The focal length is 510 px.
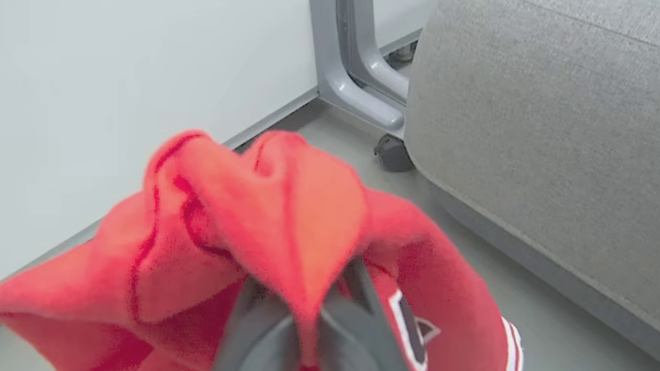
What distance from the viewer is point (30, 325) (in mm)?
111

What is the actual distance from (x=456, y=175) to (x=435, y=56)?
0.129 meters

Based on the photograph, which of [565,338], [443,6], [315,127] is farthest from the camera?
[315,127]

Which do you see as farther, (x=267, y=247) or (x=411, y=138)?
(x=411, y=138)

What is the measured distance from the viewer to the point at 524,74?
426 mm

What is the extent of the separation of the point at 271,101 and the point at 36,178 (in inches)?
13.05

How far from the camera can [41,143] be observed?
53.5 centimetres

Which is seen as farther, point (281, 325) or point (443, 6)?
point (443, 6)

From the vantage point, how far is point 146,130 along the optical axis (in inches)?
24.39

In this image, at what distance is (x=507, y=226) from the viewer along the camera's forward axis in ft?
1.696

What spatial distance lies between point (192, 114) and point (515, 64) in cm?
40.6

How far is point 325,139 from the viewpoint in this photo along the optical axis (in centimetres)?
82.5

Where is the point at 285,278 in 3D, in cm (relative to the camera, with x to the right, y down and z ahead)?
(-0.7, 1.5, 8.0)

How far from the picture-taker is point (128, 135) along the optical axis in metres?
0.607

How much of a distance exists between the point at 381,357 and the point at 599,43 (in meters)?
0.392

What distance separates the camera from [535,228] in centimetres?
48.7

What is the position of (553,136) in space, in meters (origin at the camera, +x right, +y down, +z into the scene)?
(0.187, -0.041, 0.424)
